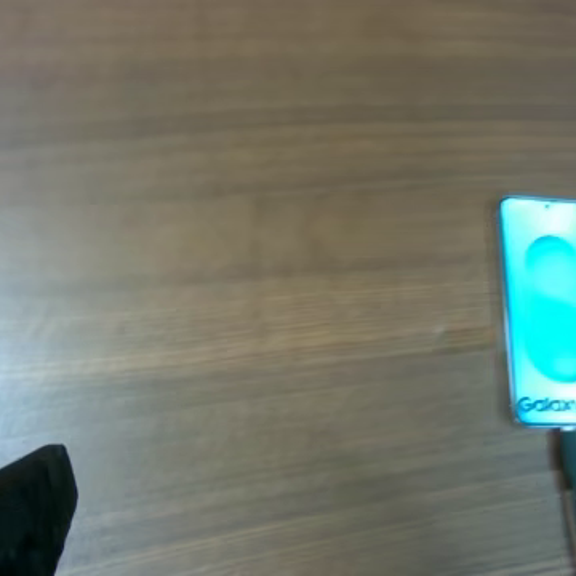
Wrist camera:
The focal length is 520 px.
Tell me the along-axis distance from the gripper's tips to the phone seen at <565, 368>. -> ~19.5 cm
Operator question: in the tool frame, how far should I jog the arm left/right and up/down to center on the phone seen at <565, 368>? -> Right: 14.6 cm / down: 11.2 cm
